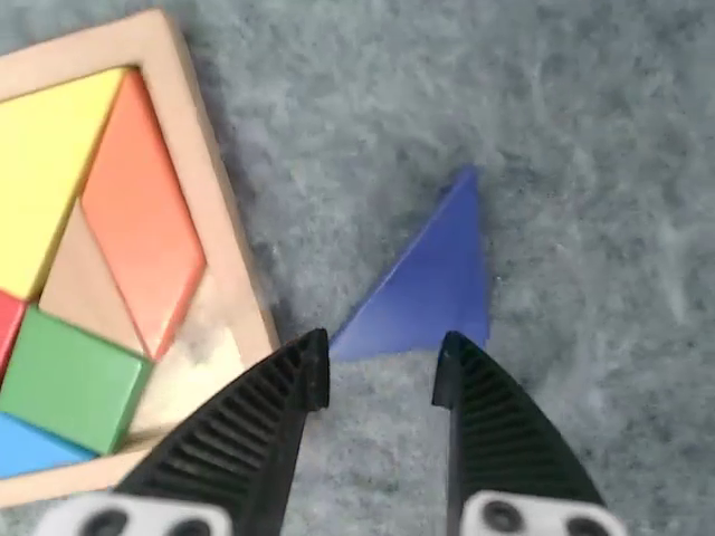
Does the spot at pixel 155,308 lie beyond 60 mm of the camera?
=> yes
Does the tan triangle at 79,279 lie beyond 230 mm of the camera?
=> no
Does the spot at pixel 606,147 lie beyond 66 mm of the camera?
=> yes
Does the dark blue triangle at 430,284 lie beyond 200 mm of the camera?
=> no
